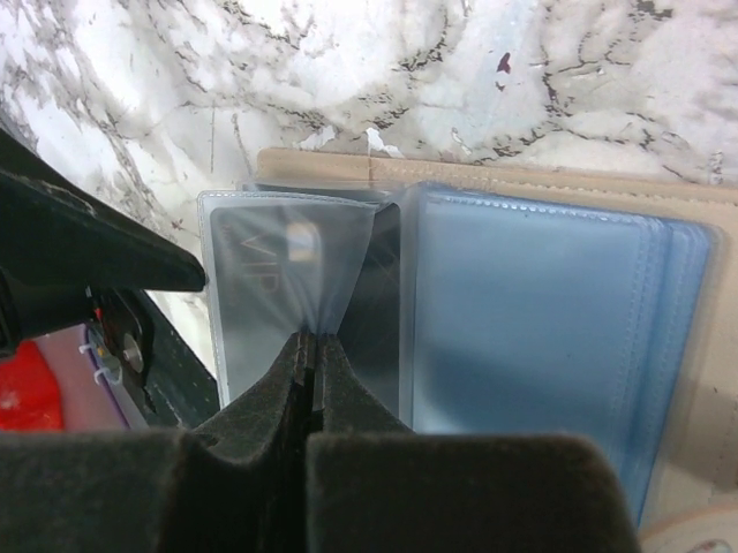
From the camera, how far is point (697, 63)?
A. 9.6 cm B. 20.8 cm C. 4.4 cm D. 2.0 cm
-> A. 9.6 cm
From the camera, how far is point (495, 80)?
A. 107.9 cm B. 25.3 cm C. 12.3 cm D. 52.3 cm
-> C. 12.3 cm
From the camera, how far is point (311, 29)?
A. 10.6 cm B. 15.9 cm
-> B. 15.9 cm
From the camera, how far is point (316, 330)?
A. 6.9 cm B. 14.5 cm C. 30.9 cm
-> B. 14.5 cm
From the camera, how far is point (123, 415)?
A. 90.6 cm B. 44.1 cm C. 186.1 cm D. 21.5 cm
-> B. 44.1 cm
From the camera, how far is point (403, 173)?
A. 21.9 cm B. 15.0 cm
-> B. 15.0 cm
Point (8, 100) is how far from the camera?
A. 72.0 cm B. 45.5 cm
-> B. 45.5 cm
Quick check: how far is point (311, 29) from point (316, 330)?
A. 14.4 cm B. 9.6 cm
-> B. 9.6 cm
